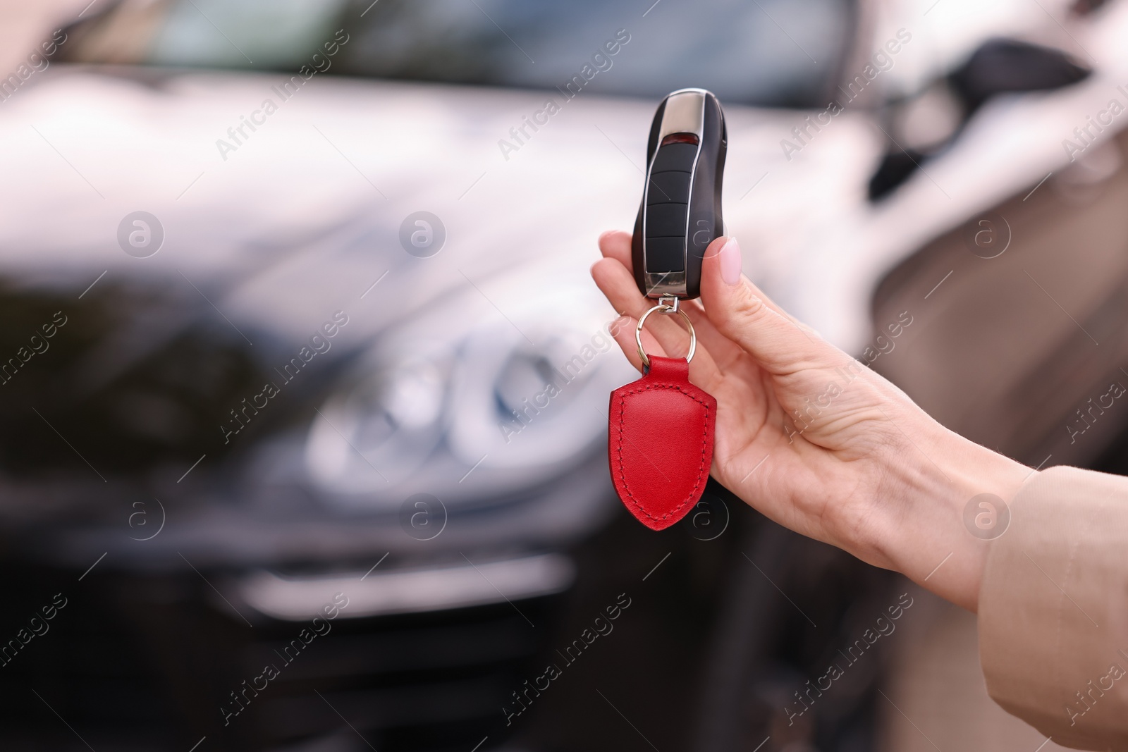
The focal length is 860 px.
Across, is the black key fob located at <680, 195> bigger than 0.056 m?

No.

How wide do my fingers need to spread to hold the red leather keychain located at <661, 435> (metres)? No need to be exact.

0.04

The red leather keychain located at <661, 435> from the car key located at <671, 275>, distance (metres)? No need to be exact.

0.06

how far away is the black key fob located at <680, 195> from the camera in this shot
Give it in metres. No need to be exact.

0.30

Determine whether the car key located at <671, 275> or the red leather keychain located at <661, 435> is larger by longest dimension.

car key

